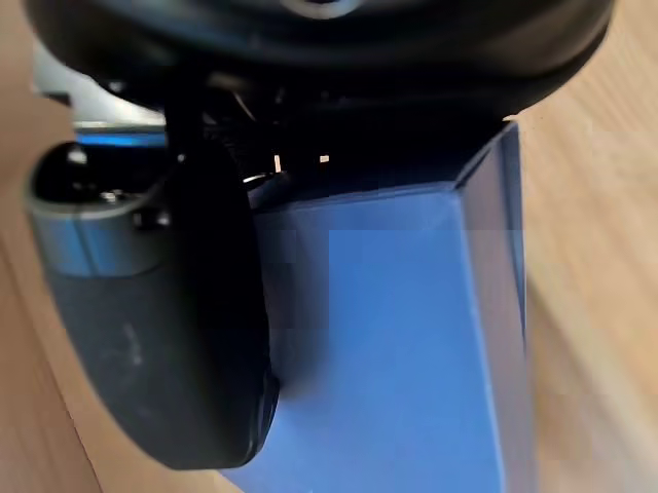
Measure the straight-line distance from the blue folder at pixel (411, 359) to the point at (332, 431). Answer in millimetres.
39 millimetres.
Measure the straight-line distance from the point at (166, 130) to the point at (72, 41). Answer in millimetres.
17 millimetres.
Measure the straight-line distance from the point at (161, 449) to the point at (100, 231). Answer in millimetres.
50 millimetres.
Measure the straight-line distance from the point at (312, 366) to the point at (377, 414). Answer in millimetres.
19 millimetres.
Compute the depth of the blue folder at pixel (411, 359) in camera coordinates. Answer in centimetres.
6.3 centimetres.
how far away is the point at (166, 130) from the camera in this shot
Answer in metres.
0.050 metres.
